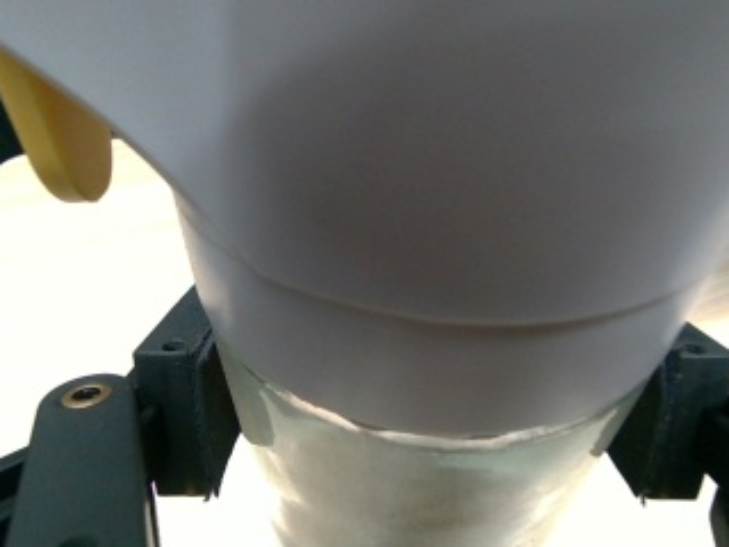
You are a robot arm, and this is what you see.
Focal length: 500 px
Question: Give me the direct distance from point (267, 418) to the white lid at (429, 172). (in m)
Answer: Approximately 0.047 m.

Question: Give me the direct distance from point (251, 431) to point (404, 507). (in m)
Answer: Approximately 0.027 m.

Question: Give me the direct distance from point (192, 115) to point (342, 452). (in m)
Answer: Approximately 0.046 m.

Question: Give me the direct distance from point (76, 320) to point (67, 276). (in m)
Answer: Approximately 0.048 m.

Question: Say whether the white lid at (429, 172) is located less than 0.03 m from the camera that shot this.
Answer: No

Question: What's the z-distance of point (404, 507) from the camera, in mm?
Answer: Estimated at 72 mm.

